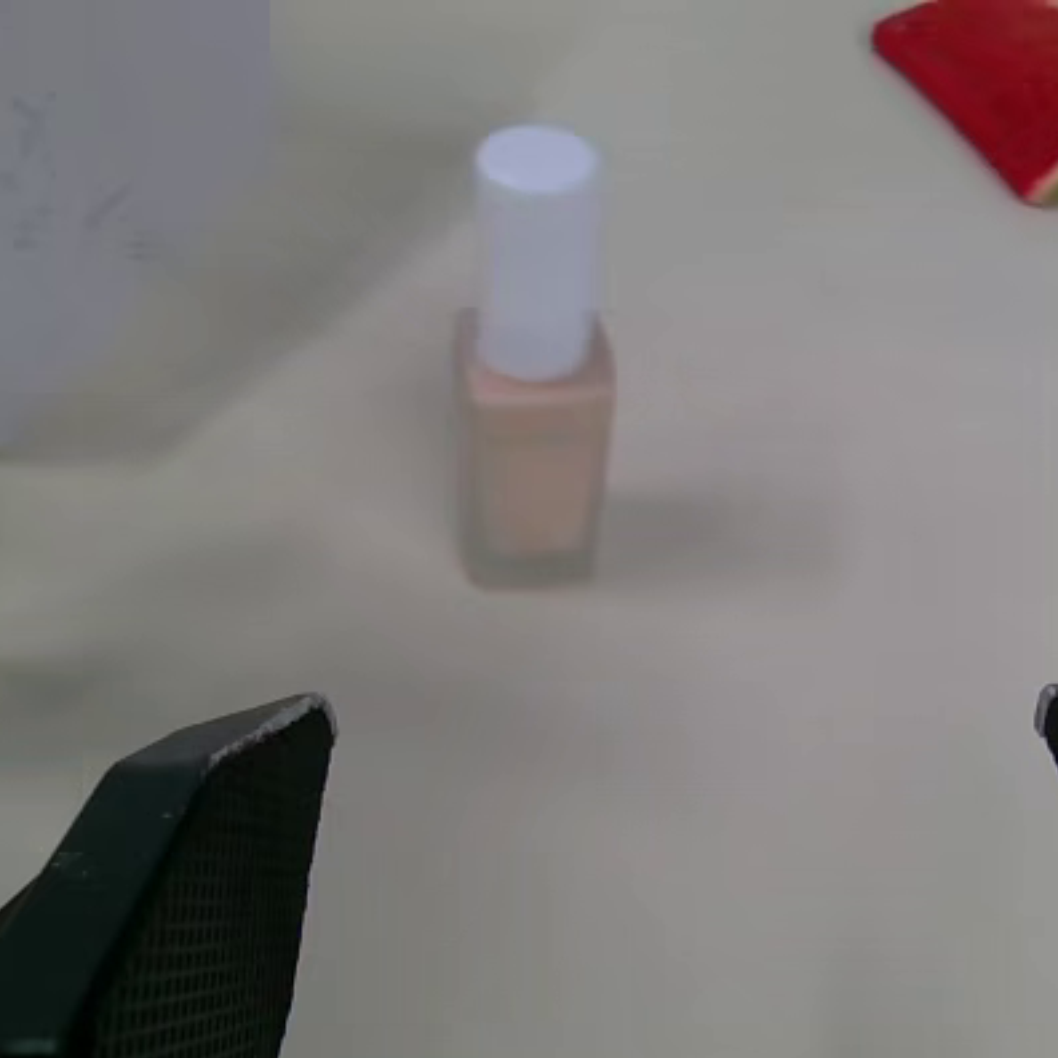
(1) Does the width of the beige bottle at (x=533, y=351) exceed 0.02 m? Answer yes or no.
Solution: Yes.
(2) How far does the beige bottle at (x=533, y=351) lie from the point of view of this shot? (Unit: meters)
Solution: 0.217 m.
